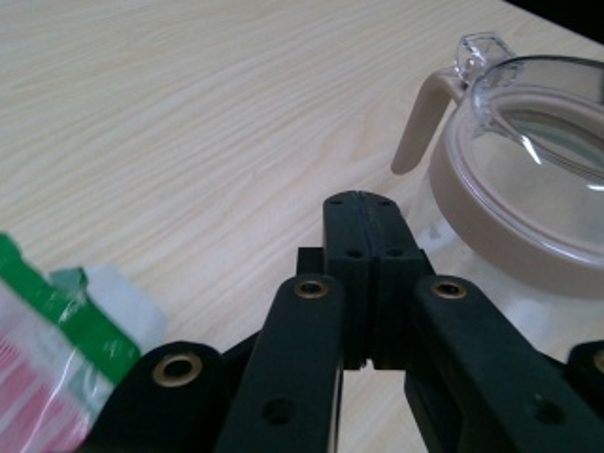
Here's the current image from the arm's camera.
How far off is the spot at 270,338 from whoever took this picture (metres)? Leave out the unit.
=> 0.063
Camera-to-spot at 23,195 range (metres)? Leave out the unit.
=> 0.222
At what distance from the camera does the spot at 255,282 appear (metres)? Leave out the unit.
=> 0.197
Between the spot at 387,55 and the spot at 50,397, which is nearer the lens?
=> spot at 50,397
